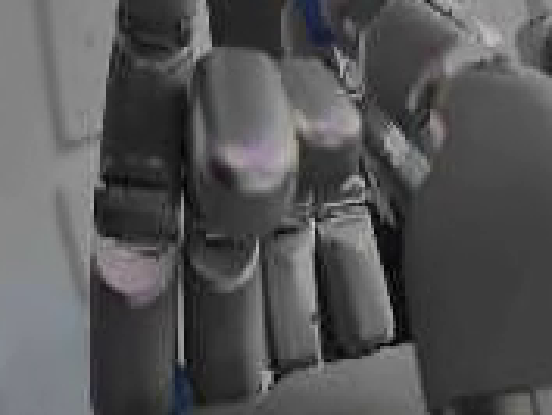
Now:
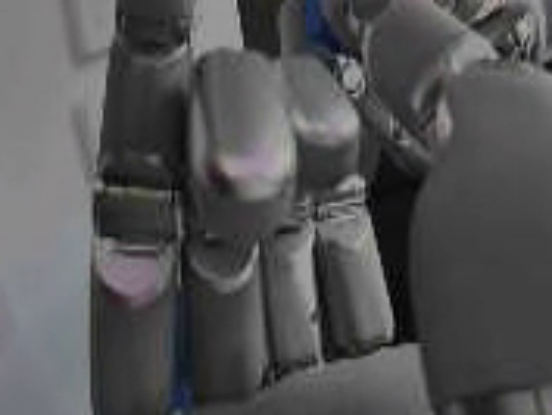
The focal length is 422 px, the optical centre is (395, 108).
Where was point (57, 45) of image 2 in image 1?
[42, 134]
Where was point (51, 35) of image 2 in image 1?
[38, 124]
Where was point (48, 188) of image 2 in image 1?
[32, 264]
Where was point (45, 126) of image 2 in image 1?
[31, 207]
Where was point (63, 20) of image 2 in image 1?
[50, 110]
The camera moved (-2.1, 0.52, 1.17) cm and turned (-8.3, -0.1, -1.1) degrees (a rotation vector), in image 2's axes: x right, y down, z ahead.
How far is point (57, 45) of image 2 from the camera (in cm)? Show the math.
Same point in image 1: (42, 134)
Lens distortion: too large to triangulate
Estimated depth: about 15.3 cm
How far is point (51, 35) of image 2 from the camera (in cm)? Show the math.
Same point in image 1: (38, 124)
Lens distortion: too large to triangulate
Estimated depth: about 15.0 cm
